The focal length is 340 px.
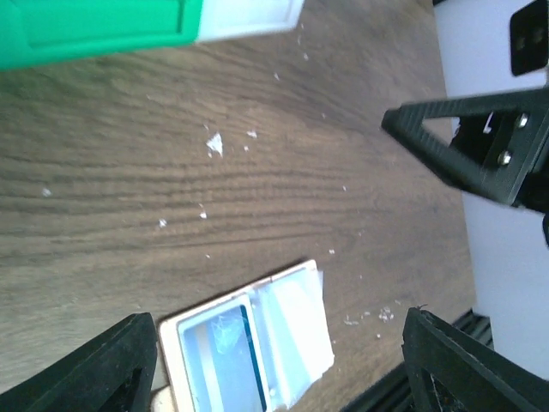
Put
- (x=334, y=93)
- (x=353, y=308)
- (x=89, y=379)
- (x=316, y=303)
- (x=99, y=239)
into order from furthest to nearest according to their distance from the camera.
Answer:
(x=334, y=93) > (x=353, y=308) > (x=316, y=303) > (x=99, y=239) > (x=89, y=379)

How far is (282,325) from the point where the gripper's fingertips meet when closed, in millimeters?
196

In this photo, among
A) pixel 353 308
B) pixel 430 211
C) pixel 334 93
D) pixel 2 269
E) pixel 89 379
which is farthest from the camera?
pixel 430 211

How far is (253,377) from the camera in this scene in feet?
0.834

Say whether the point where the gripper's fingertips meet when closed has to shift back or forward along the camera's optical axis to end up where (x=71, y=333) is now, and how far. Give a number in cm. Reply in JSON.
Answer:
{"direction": "forward", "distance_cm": 8.6}

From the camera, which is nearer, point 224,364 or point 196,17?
point 196,17

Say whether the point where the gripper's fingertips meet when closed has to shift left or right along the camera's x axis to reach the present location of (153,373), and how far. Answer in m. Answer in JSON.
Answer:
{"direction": "left", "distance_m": 0.035}

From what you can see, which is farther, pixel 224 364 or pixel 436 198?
pixel 436 198

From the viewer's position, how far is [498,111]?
0.617 ft

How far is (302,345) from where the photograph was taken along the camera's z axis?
295mm

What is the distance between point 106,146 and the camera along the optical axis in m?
0.207

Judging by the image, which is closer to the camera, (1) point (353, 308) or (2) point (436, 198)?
(1) point (353, 308)

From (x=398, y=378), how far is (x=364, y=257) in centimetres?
16.5

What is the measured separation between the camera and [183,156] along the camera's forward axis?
244 mm

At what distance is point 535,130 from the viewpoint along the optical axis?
0.178 metres

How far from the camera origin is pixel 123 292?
0.664 ft

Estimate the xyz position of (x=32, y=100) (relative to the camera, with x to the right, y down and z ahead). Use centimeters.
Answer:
(-13.5, -5.9, 18.2)

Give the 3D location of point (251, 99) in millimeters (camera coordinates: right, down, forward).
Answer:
(-23, -98, 301)

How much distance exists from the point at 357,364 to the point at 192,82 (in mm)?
323

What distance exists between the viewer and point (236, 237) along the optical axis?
0.269 m

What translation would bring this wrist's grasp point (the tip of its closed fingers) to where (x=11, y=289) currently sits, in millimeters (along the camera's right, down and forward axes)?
(-133, 5, 70)

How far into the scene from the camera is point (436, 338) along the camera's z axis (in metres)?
0.074

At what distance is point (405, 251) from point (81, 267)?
0.413 meters

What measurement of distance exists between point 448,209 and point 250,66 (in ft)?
1.604

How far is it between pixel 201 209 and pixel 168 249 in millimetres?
39

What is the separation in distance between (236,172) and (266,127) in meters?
0.060

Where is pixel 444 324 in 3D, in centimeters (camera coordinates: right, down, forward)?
(4.0, 2.7, 7.9)
